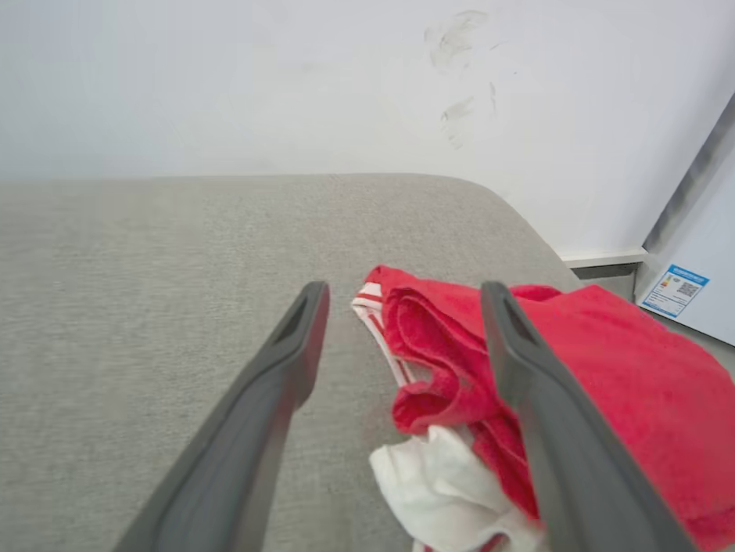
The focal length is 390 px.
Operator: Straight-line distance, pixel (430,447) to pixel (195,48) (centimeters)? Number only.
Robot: 48.3
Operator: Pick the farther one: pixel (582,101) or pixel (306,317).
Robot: pixel (582,101)
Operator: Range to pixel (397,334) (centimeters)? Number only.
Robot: 19.9
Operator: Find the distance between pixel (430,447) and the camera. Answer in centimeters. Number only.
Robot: 15.6
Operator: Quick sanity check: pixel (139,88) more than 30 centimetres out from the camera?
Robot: Yes
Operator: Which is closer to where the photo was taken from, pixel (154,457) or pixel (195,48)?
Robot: pixel (154,457)
